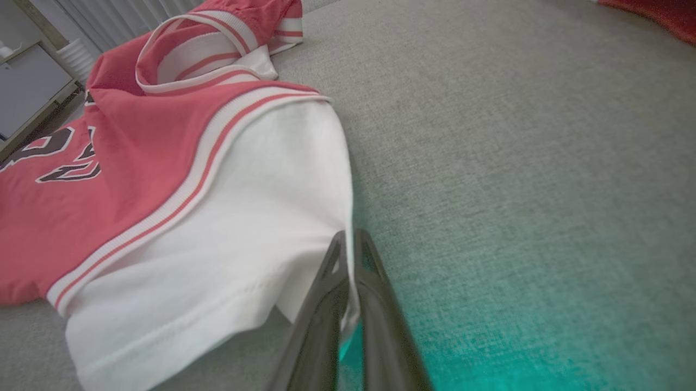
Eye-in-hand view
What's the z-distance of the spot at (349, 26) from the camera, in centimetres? 21.2 centimetres
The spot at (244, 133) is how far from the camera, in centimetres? 11.8 centimetres
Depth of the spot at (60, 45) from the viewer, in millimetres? 2215 millimetres
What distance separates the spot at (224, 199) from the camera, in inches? 4.6 inches
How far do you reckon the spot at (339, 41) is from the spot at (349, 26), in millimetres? 28 millimetres
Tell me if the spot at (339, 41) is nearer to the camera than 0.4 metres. yes
